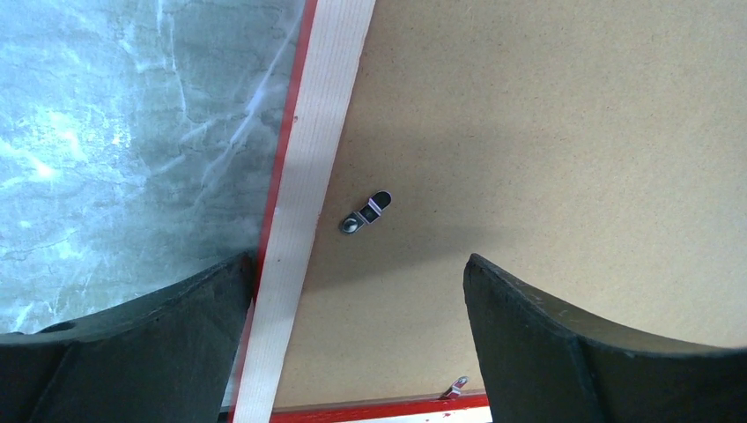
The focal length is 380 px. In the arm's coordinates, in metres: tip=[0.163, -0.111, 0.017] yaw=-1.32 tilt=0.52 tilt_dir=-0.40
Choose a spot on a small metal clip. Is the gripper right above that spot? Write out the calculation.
Small metal clip: pixel (361, 218)
Where the gripper would land: (347, 241)
Offset right in the image ≈ 0.005 m
Offset up in the image ≈ 0.012 m
Image right, in the arm's axes = (cos(yaw), sin(yaw)) = (cos(-1.32), sin(-1.32)) = (0.248, -0.969)
Image up, in the arm's axes = (-sin(yaw), cos(yaw)) = (0.969, 0.248)
Move = offset right · image right + offset up · image up = 0.005 · (0.248, -0.969) + 0.012 · (0.969, 0.248) = (0.013, -0.002) m
Target = tip + move = (0.163, -0.111) + (0.013, -0.002) = (0.176, -0.113) m
Length of the move = √(0.013² + (-0.002)²) = 0.013 m
Lined up (within 0.02 m)? 0.013 < 0.02, so yes
